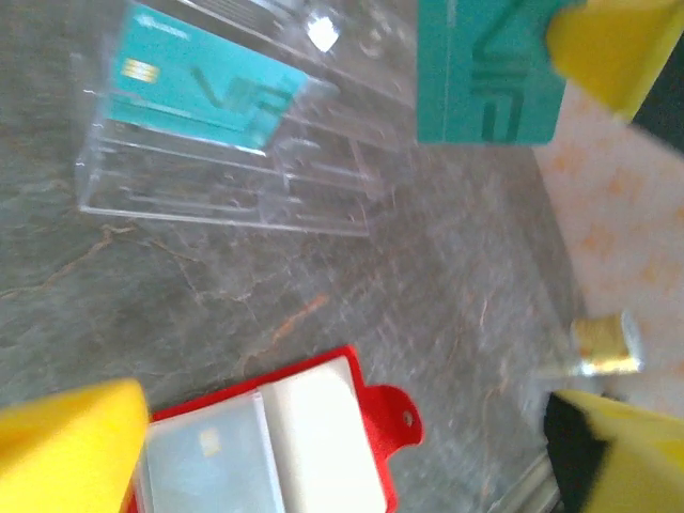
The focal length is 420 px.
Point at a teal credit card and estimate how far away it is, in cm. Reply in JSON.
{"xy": [490, 90], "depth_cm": 15.8}
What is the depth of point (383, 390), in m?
0.275
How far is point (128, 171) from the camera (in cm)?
21.1
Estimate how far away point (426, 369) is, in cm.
33.1
